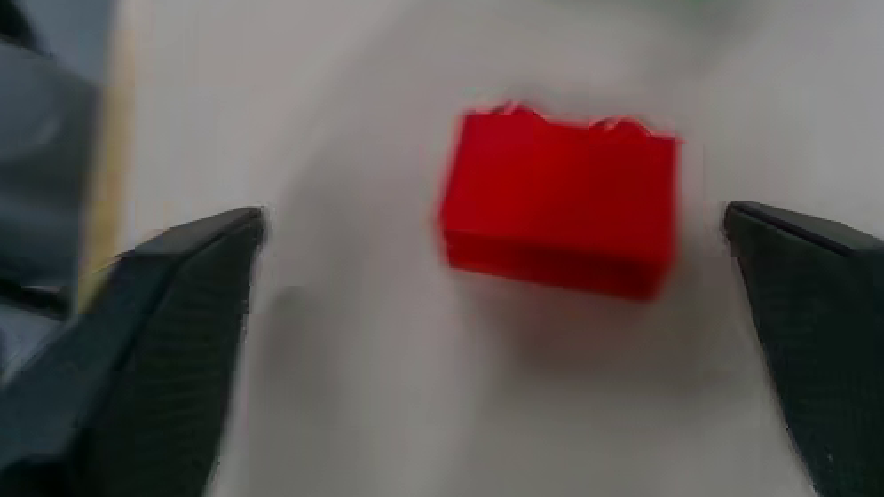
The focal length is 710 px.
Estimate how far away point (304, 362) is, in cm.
9.8
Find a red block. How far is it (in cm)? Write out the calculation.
Location: (560, 197)
Endpoints: (446, 177), (677, 217)
Span in the image = √((677 − 446)² + (217 − 177)²) = 234 px
Real span ≈ 3.1 cm
Depth = focal length × real span / span in the image = 710 × 3.1 / 234 = 9.4 cm
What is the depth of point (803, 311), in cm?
7.9
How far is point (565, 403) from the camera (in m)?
0.093
